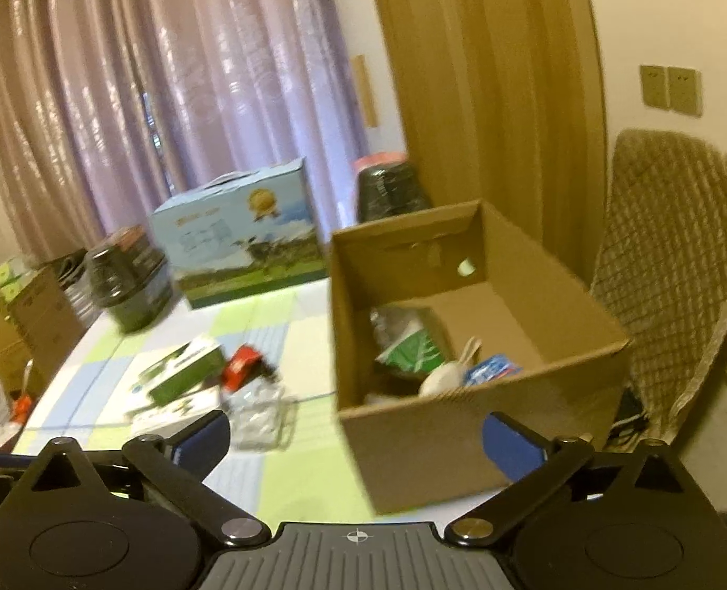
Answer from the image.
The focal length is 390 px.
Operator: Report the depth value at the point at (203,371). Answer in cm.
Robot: 47.2 cm
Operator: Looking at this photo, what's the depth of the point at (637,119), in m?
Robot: 0.640 m
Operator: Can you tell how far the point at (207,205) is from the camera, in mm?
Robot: 608 mm
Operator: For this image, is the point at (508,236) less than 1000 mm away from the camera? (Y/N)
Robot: Y
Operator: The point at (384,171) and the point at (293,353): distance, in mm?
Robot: 301 mm
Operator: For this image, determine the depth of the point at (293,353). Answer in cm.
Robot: 53.0 cm
